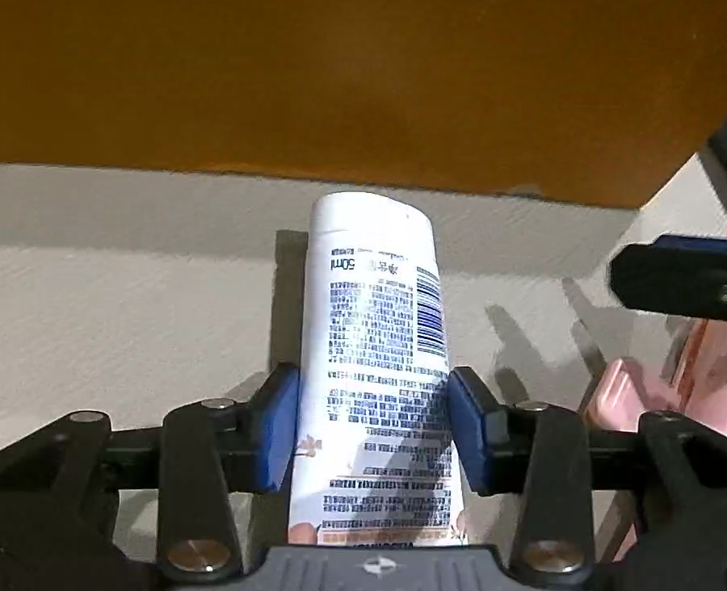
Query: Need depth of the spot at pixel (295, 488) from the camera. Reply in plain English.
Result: It's roughly 0.125 m from the lens.
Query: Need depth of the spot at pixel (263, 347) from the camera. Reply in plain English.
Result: It's roughly 0.177 m from the lens.
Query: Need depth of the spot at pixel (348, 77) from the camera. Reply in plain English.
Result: It's roughly 0.169 m from the lens.
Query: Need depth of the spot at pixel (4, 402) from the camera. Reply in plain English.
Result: It's roughly 0.149 m from the lens.
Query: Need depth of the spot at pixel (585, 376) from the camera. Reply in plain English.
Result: It's roughly 0.195 m from the lens.
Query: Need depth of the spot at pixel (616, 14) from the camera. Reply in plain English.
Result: It's roughly 0.149 m from the lens.
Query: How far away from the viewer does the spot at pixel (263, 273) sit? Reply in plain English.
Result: Roughly 0.189 m.
